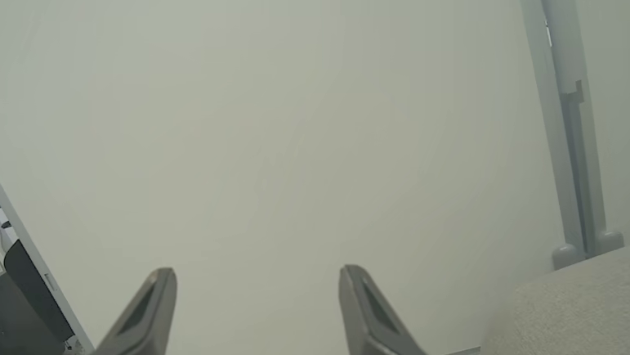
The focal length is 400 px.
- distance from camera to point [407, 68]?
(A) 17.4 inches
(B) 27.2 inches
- (B)
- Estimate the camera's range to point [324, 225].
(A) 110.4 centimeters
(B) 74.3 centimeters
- (B)
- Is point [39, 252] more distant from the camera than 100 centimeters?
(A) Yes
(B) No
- (B)
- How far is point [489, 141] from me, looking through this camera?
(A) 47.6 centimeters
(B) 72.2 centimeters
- (B)
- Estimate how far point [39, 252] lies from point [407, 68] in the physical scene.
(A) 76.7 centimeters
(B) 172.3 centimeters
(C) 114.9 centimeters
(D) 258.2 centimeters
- (A)
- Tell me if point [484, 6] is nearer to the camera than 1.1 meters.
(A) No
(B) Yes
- (B)
